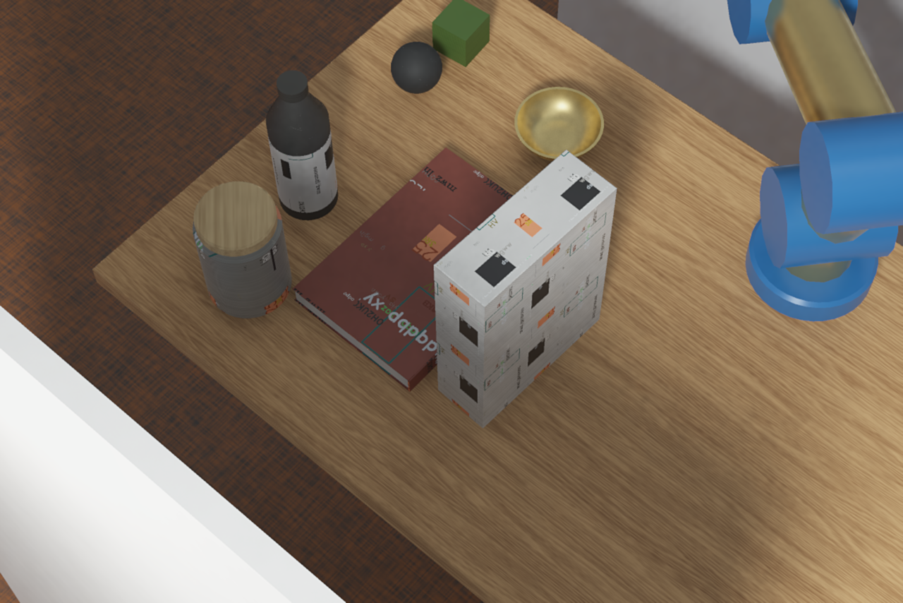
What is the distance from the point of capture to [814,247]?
1593 mm

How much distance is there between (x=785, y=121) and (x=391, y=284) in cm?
67.5

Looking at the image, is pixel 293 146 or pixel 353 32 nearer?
pixel 293 146

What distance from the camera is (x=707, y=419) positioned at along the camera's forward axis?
163.4cm

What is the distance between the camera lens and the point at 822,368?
5.451ft

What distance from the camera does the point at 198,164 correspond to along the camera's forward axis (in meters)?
2.60

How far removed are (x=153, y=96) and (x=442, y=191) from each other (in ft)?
3.47

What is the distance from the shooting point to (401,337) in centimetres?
165.8

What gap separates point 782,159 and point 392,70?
61.6cm

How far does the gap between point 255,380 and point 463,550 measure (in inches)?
10.85

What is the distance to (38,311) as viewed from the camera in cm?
246.9

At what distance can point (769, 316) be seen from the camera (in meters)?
1.69

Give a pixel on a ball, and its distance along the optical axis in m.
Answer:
(416, 67), 1.796 m

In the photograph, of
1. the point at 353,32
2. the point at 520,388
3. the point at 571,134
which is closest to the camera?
the point at 520,388

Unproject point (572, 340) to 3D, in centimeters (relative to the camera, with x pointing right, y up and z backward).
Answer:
(12.1, -3.9, -167.0)

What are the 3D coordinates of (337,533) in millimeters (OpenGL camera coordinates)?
(-156, -318, -2284)

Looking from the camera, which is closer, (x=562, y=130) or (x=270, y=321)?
(x=270, y=321)

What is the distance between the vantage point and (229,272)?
5.301 ft

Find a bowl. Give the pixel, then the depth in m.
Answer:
[559,123], 1.814 m
